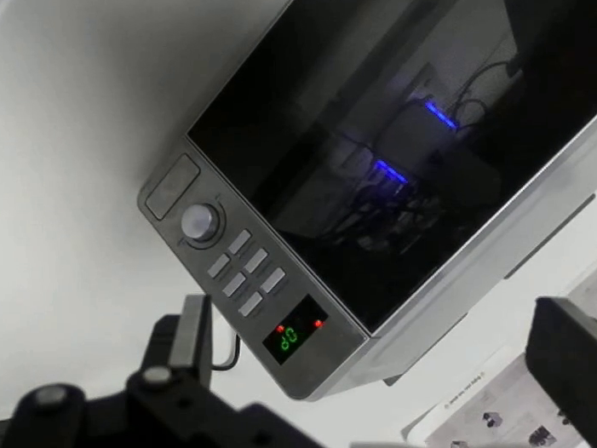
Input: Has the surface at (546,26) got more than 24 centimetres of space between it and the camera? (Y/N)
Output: Y
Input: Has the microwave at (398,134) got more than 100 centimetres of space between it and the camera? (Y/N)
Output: N
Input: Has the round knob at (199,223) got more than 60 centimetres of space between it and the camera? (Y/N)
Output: N
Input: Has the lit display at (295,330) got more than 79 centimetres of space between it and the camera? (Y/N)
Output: N
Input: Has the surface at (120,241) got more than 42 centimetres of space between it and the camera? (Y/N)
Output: Y
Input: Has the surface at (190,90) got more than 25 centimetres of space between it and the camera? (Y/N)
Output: Y
